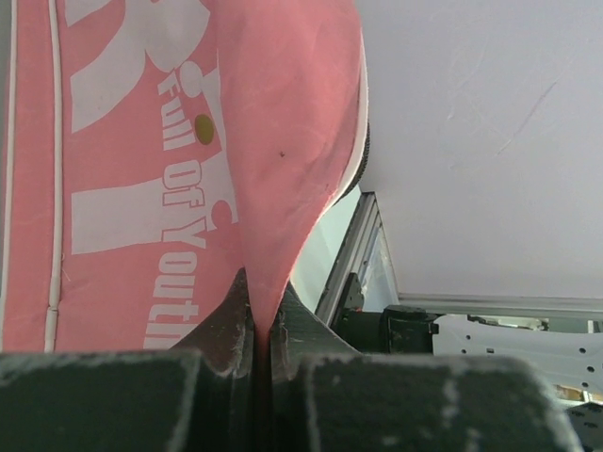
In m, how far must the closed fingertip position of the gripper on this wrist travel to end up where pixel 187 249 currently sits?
0.054

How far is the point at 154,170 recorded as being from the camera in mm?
201

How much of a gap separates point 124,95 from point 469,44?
0.568 metres

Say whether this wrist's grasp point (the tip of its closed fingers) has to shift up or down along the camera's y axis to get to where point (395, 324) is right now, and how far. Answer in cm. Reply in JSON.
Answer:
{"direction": "down", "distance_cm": 11.6}

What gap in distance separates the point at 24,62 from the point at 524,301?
3.147 ft

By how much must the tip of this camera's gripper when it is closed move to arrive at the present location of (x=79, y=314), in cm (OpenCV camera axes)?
(-9.9, 2.7, 4.8)

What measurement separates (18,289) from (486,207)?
0.765m

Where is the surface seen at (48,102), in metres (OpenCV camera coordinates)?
(-0.143, -0.070, 0.217)

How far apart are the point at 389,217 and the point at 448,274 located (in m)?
0.194

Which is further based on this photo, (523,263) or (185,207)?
(523,263)

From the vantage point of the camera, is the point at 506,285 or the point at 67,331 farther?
the point at 506,285

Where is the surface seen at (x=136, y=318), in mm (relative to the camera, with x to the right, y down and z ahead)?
(-78, 44, 185)

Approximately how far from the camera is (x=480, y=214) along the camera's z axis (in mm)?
794

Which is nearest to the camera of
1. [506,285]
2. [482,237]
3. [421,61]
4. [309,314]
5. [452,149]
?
[309,314]

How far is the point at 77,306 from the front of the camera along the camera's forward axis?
0.198m

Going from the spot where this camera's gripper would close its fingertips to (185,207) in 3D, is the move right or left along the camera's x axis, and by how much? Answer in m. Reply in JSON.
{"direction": "left", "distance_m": 0.042}

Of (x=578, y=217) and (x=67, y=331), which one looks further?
(x=578, y=217)

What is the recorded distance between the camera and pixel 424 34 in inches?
24.61

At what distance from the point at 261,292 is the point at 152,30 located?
16.6 centimetres

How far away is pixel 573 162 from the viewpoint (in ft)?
2.252

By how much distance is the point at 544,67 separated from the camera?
61.2cm

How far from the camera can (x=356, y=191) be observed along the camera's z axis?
745 mm

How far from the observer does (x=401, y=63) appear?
658 millimetres

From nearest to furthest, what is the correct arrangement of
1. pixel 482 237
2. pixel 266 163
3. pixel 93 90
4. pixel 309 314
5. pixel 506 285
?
pixel 309 314 < pixel 266 163 < pixel 93 90 < pixel 482 237 < pixel 506 285

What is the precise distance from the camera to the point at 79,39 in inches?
8.62

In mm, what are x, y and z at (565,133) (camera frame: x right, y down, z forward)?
(409, -144, 661)

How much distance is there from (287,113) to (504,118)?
0.650 meters
